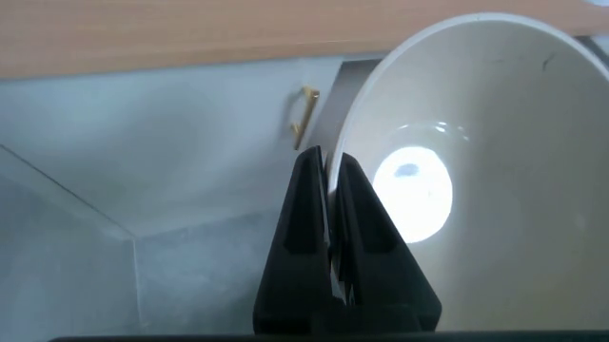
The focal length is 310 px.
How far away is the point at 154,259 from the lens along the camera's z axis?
0.84 metres

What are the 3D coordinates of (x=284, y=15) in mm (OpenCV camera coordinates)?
(-14, -117, 224)

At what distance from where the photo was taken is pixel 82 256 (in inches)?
21.85

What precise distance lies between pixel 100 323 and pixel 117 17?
0.63m

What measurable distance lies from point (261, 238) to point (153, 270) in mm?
300

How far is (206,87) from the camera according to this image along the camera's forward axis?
0.25 meters

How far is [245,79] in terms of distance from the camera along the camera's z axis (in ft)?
0.82

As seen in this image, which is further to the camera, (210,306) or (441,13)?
(210,306)

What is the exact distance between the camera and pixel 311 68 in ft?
0.87

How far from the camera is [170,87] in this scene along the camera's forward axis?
232 mm

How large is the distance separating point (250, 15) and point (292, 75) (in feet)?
0.21

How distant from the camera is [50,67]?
0.566 feet

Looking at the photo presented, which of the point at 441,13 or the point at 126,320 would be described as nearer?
the point at 441,13

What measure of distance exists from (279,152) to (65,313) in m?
0.42

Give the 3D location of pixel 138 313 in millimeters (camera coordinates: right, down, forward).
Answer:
(-429, 358, 799)

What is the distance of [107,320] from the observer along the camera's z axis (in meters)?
0.63

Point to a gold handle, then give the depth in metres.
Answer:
(304, 113), 0.348 metres

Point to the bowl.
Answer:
[476,162]

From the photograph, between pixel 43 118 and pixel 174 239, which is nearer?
pixel 43 118
